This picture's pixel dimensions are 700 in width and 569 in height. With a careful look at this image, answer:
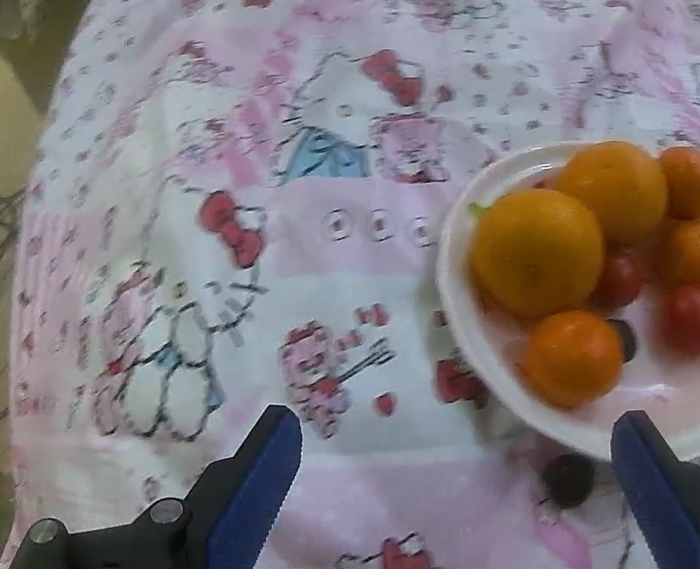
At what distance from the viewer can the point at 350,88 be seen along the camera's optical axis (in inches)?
12.00

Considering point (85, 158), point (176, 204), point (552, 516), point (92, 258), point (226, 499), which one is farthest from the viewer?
point (85, 158)

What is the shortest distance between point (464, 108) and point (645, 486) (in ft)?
0.87

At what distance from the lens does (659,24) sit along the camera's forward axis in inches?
13.26

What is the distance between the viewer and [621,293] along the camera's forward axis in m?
0.21

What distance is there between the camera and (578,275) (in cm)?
19.5

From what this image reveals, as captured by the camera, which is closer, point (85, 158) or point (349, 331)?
point (349, 331)

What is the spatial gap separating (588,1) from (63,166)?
46.1 centimetres

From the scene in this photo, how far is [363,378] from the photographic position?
0.21 m

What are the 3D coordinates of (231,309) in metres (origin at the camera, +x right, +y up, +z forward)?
(-0.057, -0.012, 0.224)

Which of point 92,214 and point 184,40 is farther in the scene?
point 184,40

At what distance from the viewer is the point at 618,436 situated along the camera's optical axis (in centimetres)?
9.7

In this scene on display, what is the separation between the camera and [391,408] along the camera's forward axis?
202 millimetres

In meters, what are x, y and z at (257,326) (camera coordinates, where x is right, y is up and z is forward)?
(-0.045, -0.020, 0.224)

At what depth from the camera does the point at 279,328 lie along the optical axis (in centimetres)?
22.4

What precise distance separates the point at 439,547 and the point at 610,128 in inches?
11.11

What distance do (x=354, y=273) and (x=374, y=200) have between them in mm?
47
